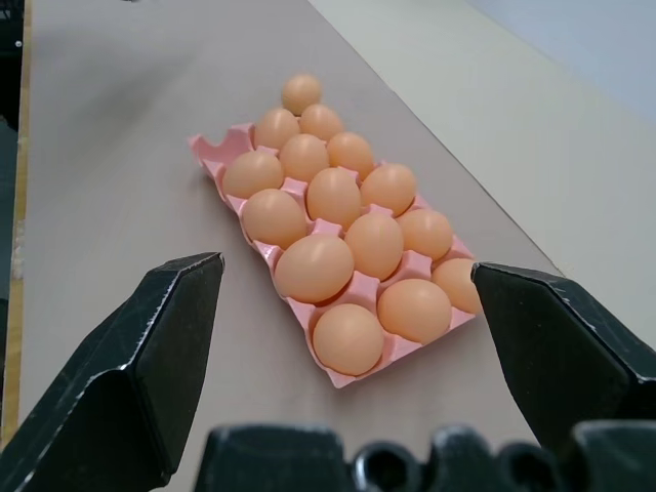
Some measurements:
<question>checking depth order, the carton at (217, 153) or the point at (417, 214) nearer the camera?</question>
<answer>That would be the point at (417, 214).</answer>
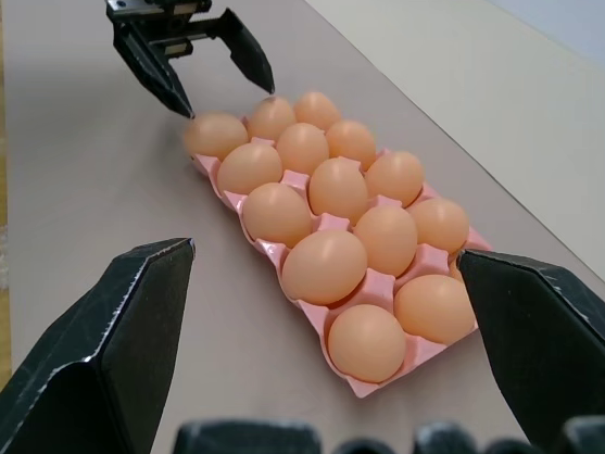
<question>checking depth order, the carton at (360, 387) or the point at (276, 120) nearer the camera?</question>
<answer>That would be the carton at (360, 387).</answer>
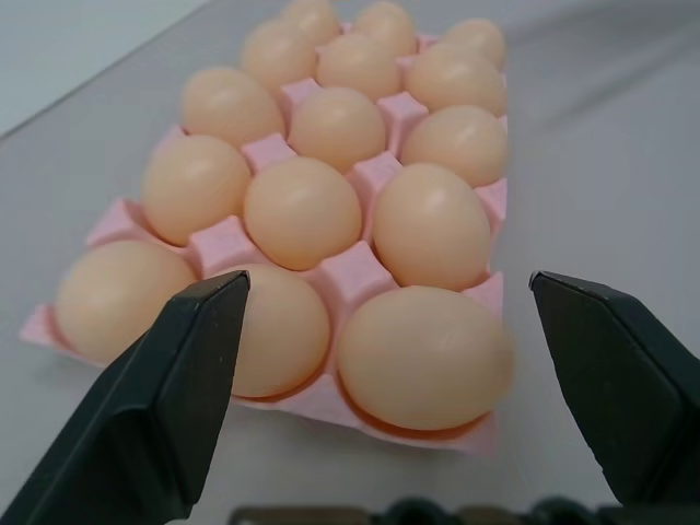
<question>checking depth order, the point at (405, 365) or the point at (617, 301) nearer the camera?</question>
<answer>That would be the point at (617, 301).</answer>
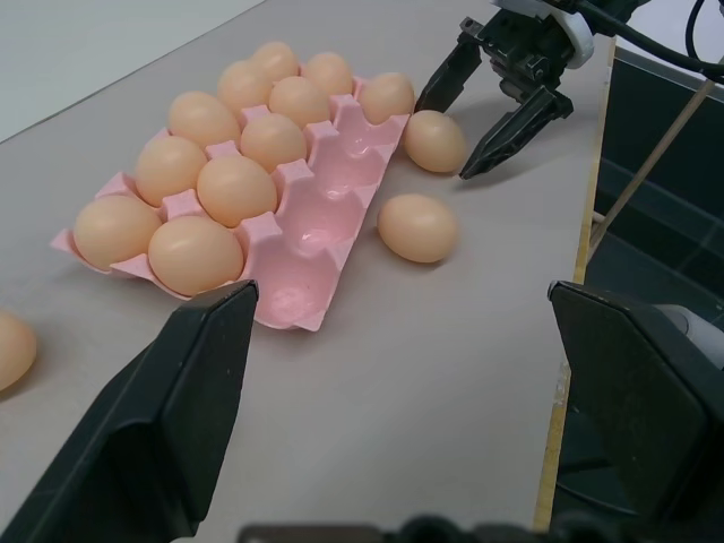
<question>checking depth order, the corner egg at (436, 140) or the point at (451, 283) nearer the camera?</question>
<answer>That would be the point at (451, 283).</answer>
